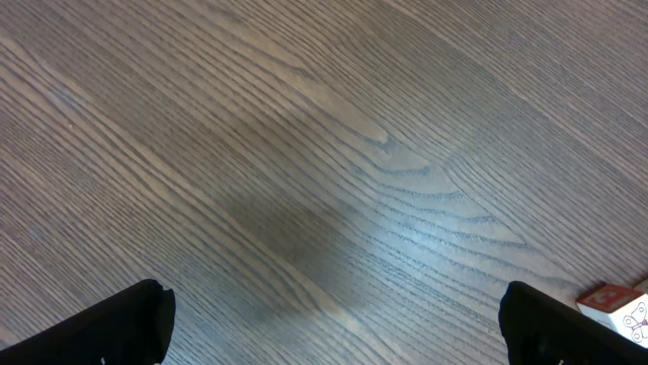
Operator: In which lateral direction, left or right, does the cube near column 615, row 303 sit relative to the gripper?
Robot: right
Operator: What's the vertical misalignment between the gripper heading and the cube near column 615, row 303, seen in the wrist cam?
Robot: 0.101 m down
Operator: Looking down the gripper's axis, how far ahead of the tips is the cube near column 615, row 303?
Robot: 0.095 m
